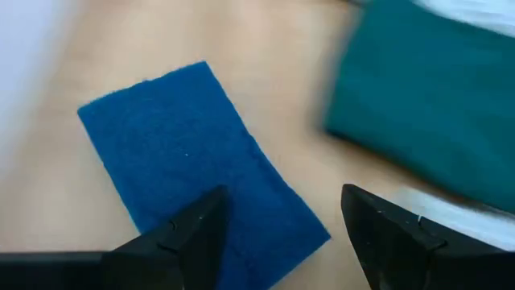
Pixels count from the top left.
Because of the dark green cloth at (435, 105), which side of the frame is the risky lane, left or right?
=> right
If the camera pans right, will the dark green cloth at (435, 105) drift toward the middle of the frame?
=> yes
